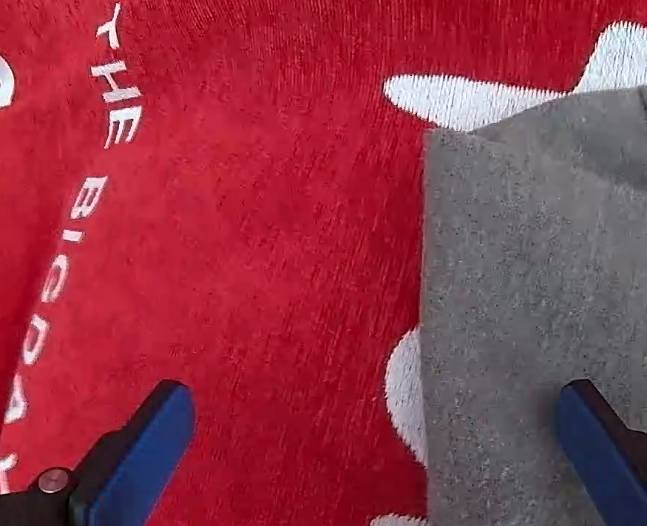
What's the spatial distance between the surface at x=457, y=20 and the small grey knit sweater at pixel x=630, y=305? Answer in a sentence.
That's roughly 12.6 cm.

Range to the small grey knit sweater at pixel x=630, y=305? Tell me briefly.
Around 10.9 cm.

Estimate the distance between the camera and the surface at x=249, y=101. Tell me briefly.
Approximately 20.7 cm.

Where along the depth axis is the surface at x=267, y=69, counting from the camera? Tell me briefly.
Estimated at 20.3 cm.

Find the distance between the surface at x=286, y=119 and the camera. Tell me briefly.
Approximately 19.4 cm.

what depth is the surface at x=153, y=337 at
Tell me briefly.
17.5 cm.

